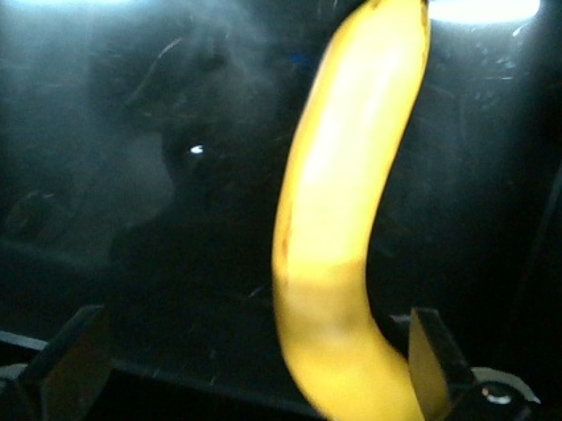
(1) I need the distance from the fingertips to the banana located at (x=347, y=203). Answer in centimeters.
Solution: The distance from the fingertips to the banana located at (x=347, y=203) is 5.3 cm.
